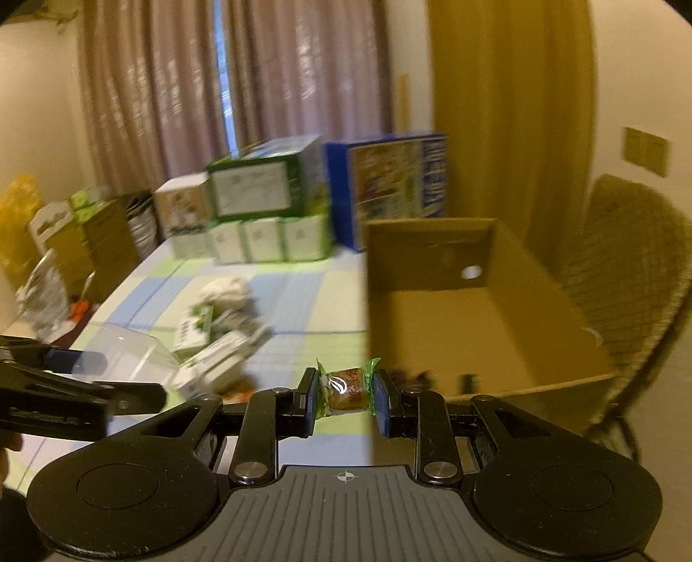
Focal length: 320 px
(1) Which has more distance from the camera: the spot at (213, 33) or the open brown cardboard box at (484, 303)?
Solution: spot at (213, 33)
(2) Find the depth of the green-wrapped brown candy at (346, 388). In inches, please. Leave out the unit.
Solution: 5.3
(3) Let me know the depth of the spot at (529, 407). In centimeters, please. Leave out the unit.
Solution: 20.5
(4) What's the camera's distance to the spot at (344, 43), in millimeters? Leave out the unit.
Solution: 1171
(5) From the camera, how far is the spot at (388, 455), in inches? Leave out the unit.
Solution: 9.1
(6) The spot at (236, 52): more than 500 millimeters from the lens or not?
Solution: yes
